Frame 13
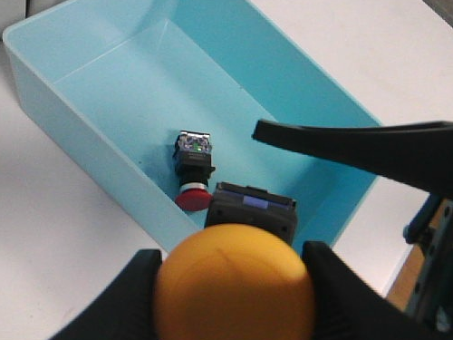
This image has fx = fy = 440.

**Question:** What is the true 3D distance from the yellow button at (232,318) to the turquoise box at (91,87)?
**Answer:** 0.430 m

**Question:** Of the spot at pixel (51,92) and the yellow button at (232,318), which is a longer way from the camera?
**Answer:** the spot at pixel (51,92)

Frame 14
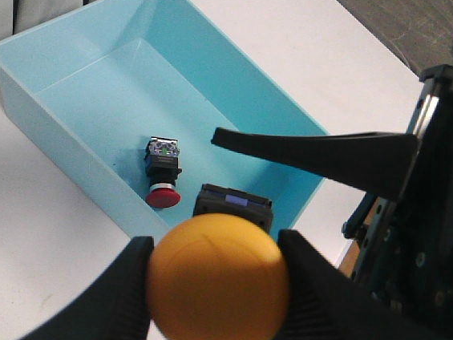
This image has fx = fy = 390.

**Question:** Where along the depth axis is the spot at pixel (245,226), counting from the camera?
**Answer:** 0.106 m

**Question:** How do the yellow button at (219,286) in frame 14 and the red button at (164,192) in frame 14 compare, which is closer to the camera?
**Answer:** the yellow button

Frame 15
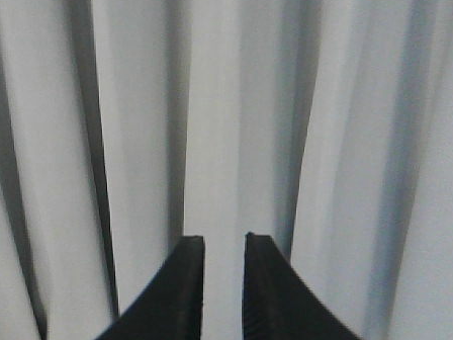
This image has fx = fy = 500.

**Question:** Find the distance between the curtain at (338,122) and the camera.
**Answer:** 0.464 m

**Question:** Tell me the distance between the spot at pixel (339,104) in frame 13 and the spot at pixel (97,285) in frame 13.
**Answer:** 0.303 m

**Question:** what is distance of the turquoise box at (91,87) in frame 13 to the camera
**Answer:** 0.483 m

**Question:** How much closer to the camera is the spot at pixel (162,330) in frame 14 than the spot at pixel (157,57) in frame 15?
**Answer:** 0.410 m

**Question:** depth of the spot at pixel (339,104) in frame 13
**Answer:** 0.478 m

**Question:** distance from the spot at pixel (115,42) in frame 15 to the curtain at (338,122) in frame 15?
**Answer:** 0.229 m

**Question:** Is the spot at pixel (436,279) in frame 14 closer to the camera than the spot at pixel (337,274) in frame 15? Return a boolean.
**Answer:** true

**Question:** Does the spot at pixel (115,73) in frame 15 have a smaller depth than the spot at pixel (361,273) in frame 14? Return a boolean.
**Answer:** false

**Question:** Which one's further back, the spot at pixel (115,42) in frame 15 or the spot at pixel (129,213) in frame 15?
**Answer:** the spot at pixel (129,213) in frame 15

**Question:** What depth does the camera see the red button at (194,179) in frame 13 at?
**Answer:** 0.450 m

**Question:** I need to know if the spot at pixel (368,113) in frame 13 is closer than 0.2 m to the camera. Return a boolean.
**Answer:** false

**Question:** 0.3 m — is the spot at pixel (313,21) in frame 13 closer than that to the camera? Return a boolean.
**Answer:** false

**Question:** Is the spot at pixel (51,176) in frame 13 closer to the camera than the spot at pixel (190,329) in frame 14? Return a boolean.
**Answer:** false

